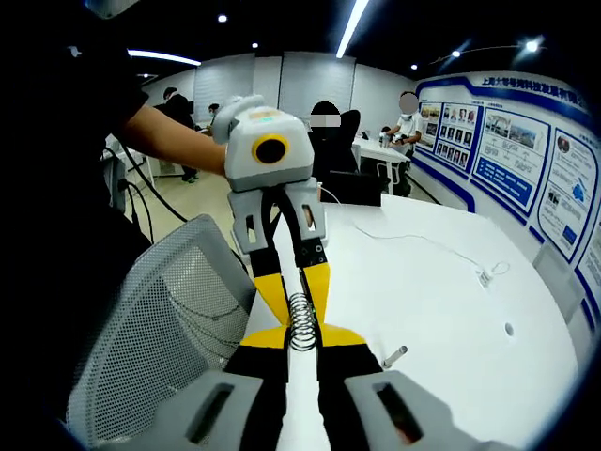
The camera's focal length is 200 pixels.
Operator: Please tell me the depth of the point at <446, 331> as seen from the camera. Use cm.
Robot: Around 27.2 cm.
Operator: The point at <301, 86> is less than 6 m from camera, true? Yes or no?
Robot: yes
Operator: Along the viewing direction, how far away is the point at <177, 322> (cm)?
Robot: Estimated at 20.6 cm.
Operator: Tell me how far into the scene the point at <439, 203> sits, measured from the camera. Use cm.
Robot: I'd say 283.5 cm.
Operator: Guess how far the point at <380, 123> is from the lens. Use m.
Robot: Estimated at 3.935 m.
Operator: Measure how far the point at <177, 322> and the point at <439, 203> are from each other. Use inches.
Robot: It comes to 146.0 in.
